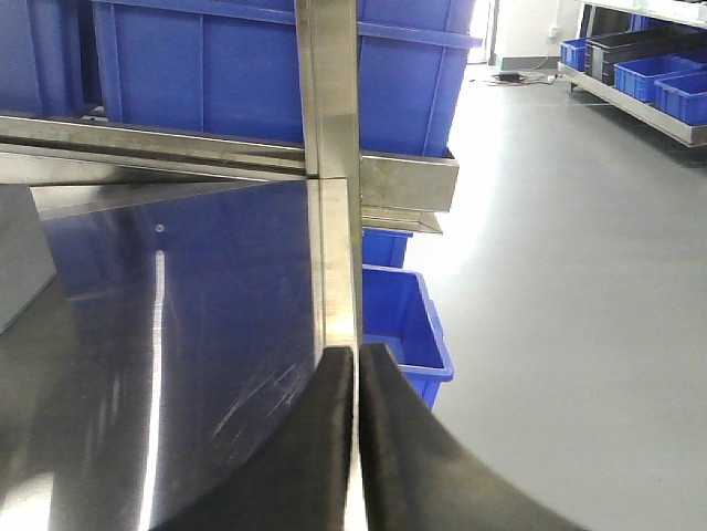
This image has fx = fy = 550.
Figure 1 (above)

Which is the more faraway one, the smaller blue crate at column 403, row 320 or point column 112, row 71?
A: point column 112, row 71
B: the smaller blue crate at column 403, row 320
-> B
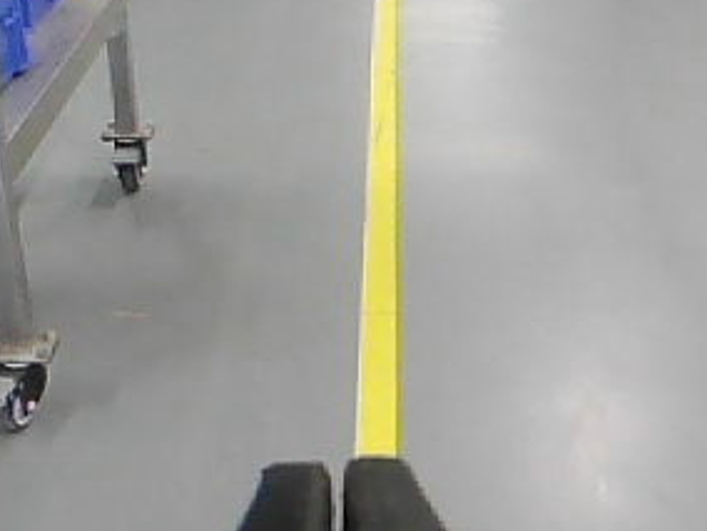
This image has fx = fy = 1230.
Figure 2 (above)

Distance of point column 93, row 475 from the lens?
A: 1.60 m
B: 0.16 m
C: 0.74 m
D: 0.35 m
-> A
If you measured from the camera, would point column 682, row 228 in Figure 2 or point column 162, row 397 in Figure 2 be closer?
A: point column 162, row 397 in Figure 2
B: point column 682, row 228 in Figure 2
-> A
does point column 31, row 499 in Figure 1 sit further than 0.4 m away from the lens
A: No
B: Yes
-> A
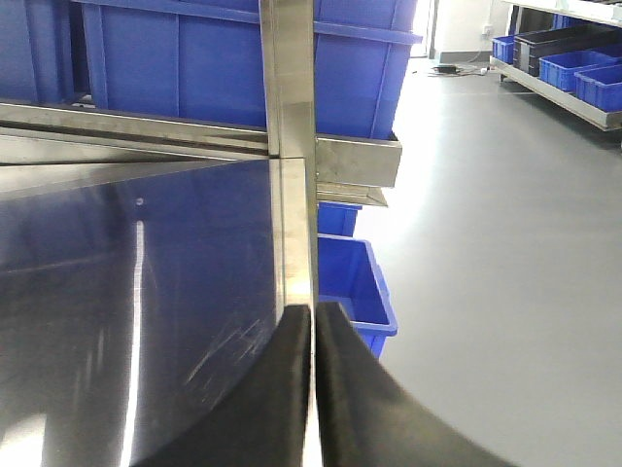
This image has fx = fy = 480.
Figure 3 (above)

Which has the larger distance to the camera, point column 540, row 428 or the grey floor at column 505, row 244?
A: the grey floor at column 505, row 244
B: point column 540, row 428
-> A
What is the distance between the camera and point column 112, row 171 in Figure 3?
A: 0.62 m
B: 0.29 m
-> A
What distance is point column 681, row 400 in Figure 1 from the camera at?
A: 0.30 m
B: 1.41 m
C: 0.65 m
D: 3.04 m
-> B
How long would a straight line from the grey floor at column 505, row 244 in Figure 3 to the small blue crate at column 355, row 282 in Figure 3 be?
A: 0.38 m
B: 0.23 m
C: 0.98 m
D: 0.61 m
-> C
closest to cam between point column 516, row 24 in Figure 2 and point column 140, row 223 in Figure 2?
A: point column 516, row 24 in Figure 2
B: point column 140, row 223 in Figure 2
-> B
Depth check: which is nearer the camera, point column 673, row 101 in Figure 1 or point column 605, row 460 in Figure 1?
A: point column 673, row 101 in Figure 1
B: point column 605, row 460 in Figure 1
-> B
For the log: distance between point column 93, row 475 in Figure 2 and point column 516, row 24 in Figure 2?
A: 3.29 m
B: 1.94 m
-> B
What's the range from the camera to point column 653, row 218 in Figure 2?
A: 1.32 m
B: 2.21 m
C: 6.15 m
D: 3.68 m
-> B
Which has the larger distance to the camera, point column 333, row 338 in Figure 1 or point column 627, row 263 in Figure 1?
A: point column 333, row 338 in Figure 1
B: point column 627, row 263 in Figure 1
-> B
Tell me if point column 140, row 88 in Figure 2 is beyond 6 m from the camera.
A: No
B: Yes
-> A
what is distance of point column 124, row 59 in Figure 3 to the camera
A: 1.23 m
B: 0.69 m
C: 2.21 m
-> B
